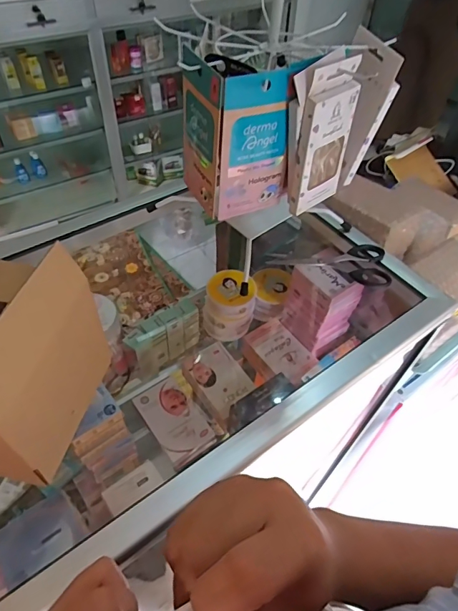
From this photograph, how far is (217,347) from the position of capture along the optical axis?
66.7 centimetres

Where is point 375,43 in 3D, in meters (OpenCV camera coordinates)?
(0.140, -0.251, 0.403)

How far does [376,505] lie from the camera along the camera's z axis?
153.9cm

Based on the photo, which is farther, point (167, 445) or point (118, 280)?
point (118, 280)

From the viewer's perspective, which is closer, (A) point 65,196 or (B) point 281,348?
(B) point 281,348

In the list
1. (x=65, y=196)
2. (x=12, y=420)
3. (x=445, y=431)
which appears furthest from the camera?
(x=65, y=196)

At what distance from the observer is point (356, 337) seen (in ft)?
2.224

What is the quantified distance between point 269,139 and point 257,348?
34.7 cm

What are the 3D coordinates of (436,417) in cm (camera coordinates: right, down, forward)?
(71.3, 38.6, 145.1)

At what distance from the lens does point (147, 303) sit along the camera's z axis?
1.789 meters

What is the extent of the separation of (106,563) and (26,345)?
14.4 cm

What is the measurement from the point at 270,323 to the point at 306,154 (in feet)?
1.177

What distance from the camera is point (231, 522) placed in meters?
0.197

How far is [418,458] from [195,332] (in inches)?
48.45

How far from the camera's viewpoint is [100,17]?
1469 millimetres

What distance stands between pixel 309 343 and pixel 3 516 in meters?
0.604

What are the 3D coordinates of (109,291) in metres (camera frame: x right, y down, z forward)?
(-0.504, -0.059, 1.784)

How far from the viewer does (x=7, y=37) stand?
4.465 feet

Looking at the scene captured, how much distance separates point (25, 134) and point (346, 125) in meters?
1.613

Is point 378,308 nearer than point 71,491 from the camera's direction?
Yes

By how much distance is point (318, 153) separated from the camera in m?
0.423

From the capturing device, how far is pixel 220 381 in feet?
2.078

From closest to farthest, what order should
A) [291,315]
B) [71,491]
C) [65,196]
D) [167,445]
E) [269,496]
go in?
1. [269,496]
2. [167,445]
3. [291,315]
4. [71,491]
5. [65,196]
